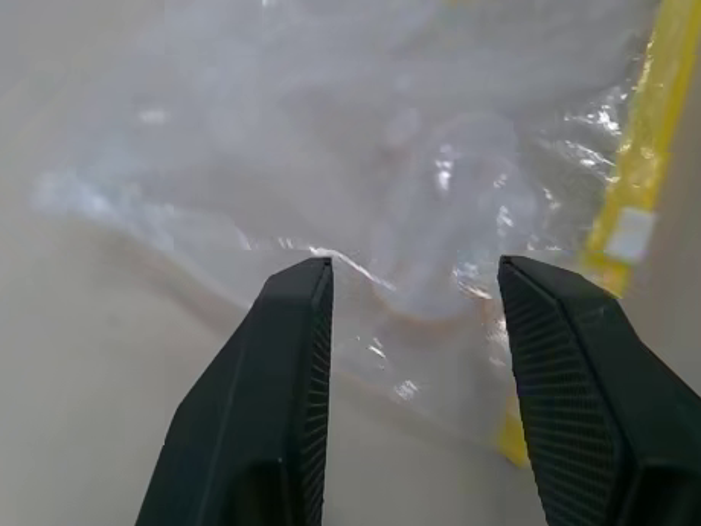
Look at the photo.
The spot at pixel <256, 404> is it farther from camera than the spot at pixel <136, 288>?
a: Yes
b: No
b
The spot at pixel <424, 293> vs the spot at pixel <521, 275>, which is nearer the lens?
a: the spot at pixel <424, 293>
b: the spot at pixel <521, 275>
b
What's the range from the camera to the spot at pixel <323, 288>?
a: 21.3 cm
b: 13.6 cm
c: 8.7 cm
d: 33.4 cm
c
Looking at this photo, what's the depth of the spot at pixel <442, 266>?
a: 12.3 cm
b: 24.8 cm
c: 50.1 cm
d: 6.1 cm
a
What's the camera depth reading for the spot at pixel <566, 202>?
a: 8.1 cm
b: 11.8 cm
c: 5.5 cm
b
